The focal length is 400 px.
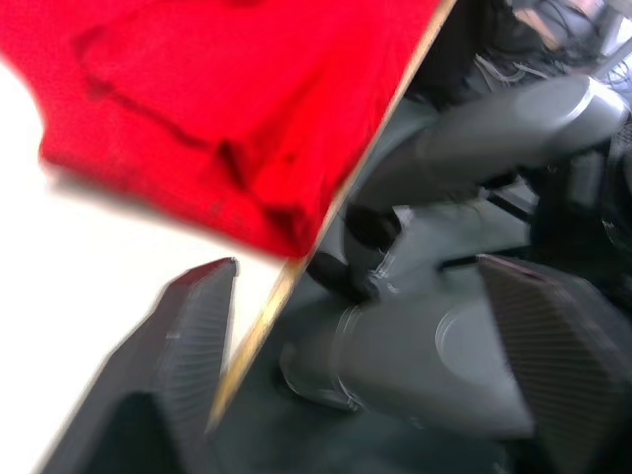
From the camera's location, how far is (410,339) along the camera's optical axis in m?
0.32

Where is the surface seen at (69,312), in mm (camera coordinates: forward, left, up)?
(113, 72, -22)

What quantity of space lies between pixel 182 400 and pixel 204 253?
0.07 m

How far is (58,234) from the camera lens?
121mm

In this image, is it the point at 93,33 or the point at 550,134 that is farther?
the point at 550,134

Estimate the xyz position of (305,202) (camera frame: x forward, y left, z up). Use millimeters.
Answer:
(136, 4, 12)

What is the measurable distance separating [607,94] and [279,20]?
31.5 cm

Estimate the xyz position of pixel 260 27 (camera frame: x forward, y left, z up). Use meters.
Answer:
(0.176, 0.025, 0.094)

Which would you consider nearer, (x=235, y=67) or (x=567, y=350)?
(x=567, y=350)

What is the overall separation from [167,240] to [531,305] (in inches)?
4.13

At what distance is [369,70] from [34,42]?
0.438 feet

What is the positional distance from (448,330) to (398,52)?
19.7 cm

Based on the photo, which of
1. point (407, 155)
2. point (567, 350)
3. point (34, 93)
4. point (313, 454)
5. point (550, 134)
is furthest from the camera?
point (313, 454)

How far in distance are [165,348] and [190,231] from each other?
0.239 feet

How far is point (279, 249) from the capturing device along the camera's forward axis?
13.5cm

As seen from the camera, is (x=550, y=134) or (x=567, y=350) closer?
(x=567, y=350)

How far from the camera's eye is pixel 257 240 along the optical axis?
133mm

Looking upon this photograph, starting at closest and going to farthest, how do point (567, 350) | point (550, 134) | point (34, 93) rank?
point (567, 350) → point (34, 93) → point (550, 134)

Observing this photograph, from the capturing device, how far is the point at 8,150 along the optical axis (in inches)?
5.13

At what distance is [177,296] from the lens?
0.08 m

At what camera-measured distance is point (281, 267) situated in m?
0.14

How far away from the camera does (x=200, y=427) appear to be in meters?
0.07

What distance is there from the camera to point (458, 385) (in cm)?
26.0
